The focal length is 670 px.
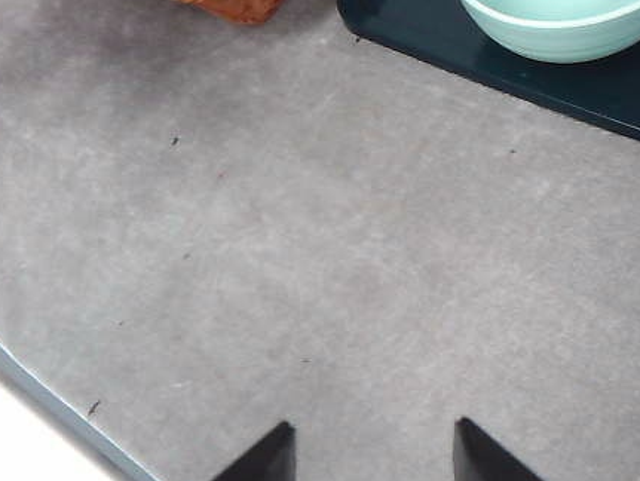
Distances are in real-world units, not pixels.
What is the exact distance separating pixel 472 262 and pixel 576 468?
0.101m

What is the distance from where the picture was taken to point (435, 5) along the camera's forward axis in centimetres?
37.6

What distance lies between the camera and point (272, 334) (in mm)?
332

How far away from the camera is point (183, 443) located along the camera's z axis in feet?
1.072

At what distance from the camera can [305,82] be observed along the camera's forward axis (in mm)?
391

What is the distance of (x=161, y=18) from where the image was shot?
17.95 inches

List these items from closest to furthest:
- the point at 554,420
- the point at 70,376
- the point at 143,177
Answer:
the point at 554,420 → the point at 70,376 → the point at 143,177

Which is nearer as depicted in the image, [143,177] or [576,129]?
[576,129]

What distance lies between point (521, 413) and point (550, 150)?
127mm

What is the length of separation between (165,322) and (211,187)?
0.263 ft

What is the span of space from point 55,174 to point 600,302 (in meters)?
0.329

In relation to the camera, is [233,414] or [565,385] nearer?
[565,385]

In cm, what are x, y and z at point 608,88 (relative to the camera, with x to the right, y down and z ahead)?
(13.7, -7.3, 31.6)

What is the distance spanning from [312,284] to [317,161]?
0.234 ft

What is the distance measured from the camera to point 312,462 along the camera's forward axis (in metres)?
0.299

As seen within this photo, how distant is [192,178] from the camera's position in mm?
392

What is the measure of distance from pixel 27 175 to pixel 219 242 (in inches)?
6.09

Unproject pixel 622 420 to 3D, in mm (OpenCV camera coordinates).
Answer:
(122, 73, 259)

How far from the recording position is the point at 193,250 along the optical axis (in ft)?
1.216

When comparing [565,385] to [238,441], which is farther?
[238,441]

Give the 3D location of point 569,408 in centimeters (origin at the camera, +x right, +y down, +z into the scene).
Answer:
(10.3, 7.0, 26.8)

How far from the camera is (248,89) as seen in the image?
40.4cm

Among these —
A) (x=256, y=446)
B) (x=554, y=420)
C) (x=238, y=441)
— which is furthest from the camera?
(x=238, y=441)
